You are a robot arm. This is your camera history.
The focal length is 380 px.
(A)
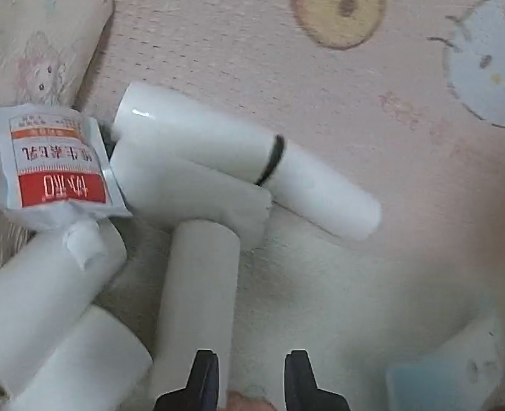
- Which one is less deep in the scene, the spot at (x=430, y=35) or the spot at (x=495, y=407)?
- the spot at (x=430, y=35)
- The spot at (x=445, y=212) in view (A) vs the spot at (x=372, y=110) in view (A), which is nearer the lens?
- the spot at (x=372, y=110) in view (A)
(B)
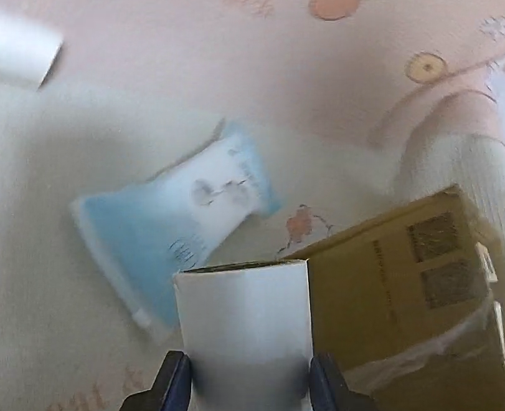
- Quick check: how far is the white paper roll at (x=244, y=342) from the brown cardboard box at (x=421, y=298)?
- ~18.4 cm
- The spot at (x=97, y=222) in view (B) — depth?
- ~23.5 cm
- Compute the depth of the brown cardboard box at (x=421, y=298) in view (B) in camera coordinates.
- ~24.5 cm
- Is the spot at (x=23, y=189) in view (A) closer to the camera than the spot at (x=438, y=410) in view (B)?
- yep
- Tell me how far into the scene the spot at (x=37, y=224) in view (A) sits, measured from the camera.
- ~16.2 cm
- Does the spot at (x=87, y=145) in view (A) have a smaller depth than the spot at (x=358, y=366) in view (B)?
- yep
